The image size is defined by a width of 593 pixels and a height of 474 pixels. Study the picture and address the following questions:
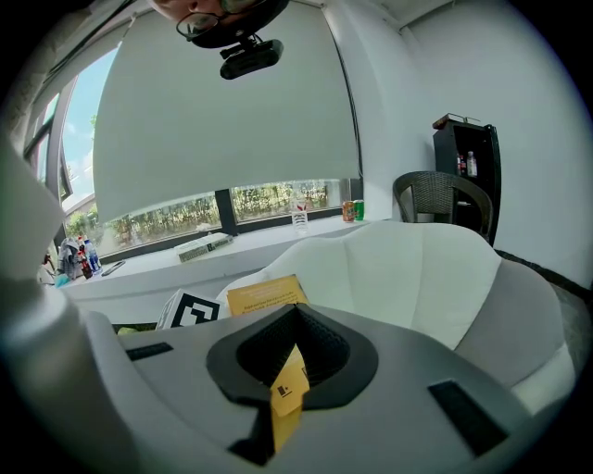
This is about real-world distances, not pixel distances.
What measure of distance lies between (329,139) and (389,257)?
31.36 inches

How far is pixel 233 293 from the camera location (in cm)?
25.7

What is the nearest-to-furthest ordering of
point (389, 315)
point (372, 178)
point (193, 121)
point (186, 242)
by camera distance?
point (389, 315) < point (193, 121) < point (186, 242) < point (372, 178)

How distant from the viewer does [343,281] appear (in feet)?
1.24

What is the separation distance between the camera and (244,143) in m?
0.63

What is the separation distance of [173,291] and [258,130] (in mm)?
870

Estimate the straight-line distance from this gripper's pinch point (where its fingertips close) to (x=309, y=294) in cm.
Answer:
27.7

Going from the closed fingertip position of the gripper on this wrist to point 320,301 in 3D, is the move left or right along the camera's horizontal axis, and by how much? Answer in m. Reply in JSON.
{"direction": "right", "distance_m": 0.070}

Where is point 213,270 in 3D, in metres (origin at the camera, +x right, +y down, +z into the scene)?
(-0.328, 0.139, 0.499)

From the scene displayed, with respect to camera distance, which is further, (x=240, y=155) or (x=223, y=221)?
(x=223, y=221)

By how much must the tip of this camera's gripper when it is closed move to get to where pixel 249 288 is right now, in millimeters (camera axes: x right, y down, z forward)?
(-88, 54, 160)

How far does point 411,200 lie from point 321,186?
0.63m

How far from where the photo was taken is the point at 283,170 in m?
0.73

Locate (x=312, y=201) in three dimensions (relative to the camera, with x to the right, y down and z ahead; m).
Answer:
(0.120, -0.254, 1.013)

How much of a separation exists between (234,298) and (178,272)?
39.9 centimetres

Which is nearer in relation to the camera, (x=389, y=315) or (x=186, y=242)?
(x=389, y=315)

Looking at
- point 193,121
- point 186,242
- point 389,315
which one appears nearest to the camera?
point 389,315

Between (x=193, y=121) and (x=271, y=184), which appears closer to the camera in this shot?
(x=193, y=121)

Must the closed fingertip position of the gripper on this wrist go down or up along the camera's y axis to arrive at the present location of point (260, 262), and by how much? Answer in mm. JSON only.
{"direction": "down", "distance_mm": 57}

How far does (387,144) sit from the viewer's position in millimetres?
670

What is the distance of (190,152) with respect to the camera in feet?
1.78

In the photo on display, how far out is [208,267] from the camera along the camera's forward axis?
1.606 feet

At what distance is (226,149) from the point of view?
0.60 metres

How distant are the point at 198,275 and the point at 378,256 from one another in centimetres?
64.4

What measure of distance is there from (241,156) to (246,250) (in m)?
0.49

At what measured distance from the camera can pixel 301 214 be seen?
63.4 centimetres

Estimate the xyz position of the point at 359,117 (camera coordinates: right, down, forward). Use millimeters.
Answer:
(446, -834, 758)
